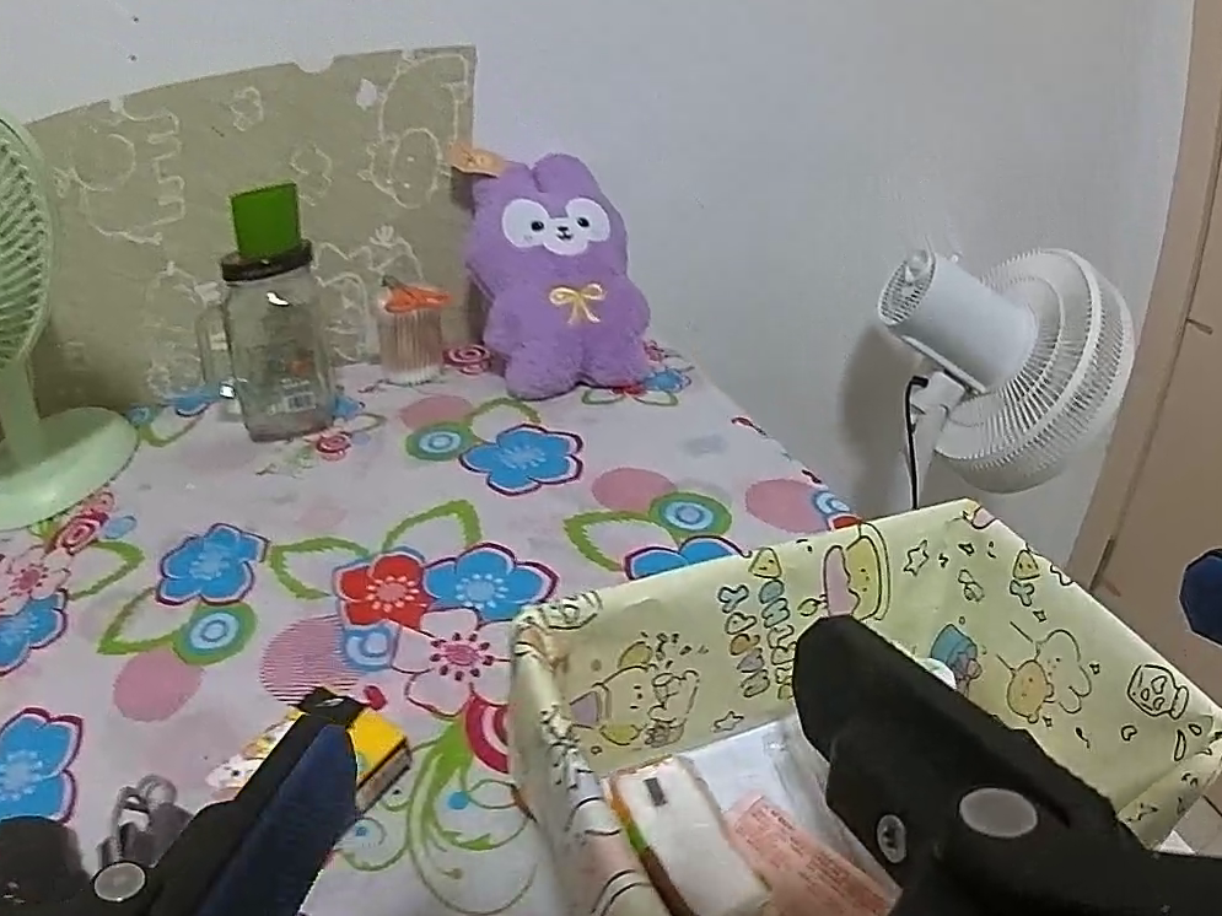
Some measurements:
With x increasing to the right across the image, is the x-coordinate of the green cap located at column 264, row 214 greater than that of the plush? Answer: no
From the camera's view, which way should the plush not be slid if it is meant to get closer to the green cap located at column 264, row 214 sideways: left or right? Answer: right
